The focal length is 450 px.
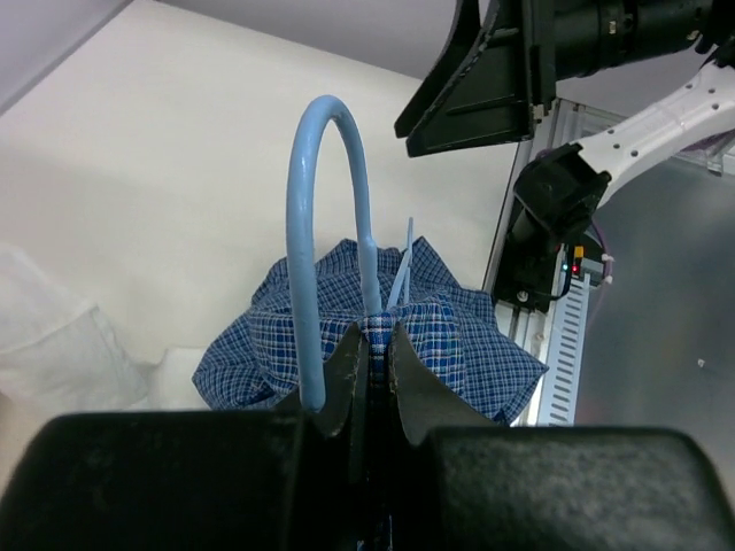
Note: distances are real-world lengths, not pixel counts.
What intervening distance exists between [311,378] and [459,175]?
23.63 inches

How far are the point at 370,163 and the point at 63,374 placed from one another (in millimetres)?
453

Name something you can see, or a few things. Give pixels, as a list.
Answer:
- hanger (300, 254)

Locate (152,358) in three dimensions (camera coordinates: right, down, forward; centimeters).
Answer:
(-23.7, 8.9, 47.8)

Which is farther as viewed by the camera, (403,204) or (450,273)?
(403,204)

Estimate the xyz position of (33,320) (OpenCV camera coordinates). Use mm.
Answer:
(-231, 30, 301)

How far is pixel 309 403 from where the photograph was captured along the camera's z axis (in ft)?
0.275

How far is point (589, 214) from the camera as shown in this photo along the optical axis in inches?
18.54

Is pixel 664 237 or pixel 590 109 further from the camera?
pixel 590 109

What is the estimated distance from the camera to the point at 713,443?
1.587 ft

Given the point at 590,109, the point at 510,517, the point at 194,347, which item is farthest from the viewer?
the point at 590,109

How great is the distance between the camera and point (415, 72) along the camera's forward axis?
2.586 ft

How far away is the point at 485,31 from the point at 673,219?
20.69 inches

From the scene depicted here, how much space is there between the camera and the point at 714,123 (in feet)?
1.438

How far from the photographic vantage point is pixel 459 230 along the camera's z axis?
1.967ft

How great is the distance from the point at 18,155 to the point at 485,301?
63.9cm

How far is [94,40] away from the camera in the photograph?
723 mm

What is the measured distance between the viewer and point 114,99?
2.168ft
